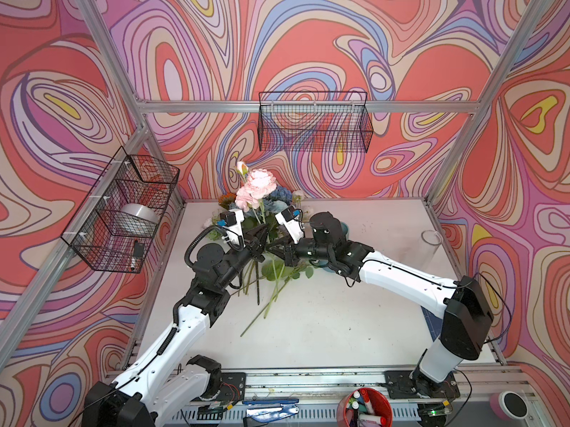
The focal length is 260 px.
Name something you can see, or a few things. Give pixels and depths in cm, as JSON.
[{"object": "silver tape roll", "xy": [143, 220], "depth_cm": 71.1}]
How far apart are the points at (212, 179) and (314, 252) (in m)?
0.733
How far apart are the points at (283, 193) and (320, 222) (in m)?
0.572
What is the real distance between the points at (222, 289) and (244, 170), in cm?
28.0
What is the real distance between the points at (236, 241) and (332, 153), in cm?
64.9
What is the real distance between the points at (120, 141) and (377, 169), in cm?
100.1
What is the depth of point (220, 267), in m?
0.553
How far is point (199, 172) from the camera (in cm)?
115.5
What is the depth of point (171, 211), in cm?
121.2
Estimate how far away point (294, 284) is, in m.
0.953
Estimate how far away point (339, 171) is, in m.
1.181
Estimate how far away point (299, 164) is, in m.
1.147
